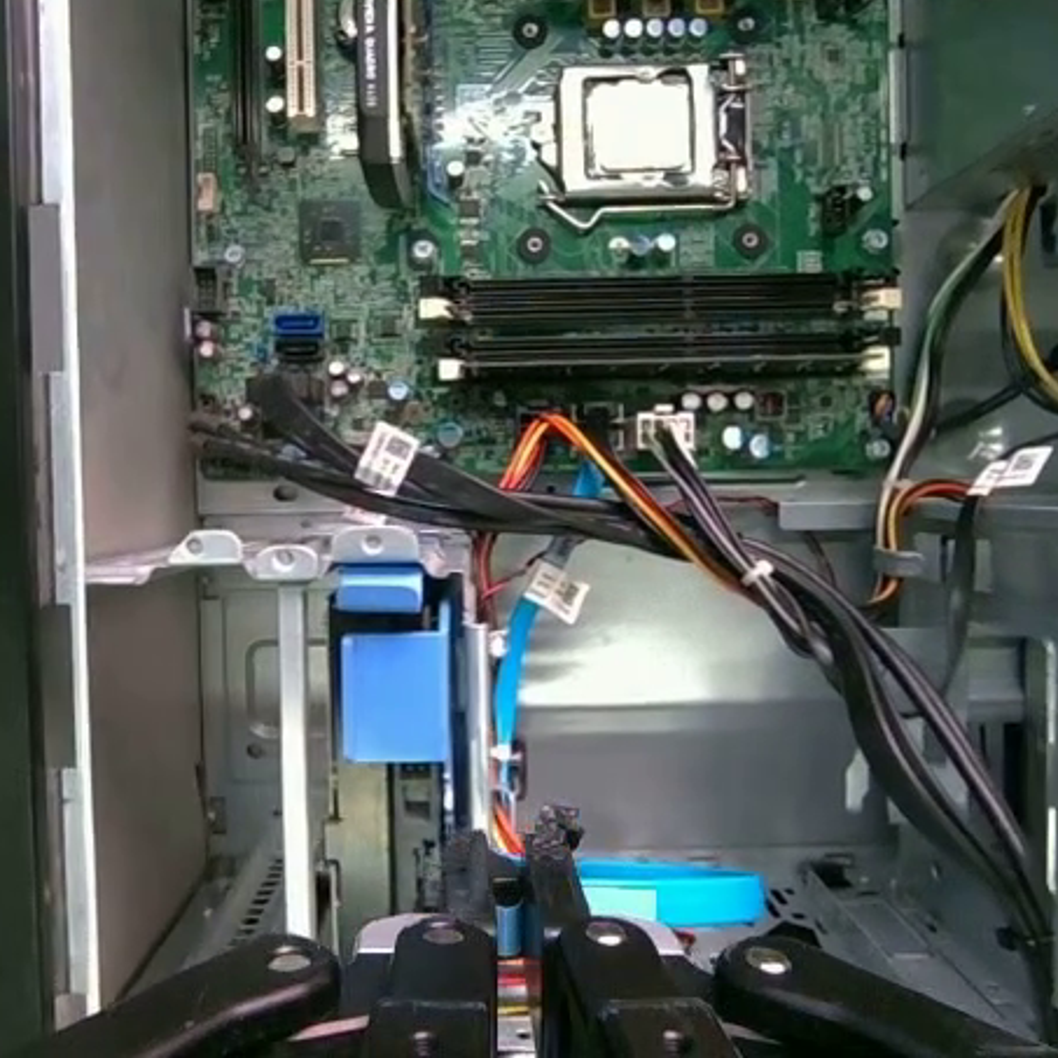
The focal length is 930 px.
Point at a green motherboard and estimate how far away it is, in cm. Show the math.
Position in the image: (624, 223)
Edge pixels: (195, 205), (891, 205)
Size in pixels = 891 - 195 = 696 px
Actual size ≈ 24.2 cm
Depth = focal length × actual size / size in pixels = 930 × 24.2 / 696 = 32.3 cm
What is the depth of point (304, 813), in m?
0.189
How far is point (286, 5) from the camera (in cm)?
31.0
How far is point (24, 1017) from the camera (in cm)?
17.2
